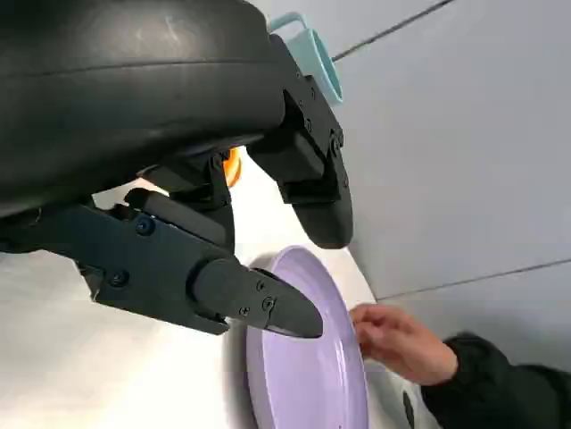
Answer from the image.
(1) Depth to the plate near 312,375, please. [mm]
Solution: Approximately 307 millimeters.
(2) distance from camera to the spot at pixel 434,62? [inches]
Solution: Approximately 18.2 inches.
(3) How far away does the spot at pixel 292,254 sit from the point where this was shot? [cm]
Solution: Approximately 31.1 centimeters.
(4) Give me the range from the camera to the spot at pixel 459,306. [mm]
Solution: Approximately 527 millimeters.
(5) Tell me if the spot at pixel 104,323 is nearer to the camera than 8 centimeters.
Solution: No.
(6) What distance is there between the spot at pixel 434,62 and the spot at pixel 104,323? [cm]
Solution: Approximately 48.1 centimeters.
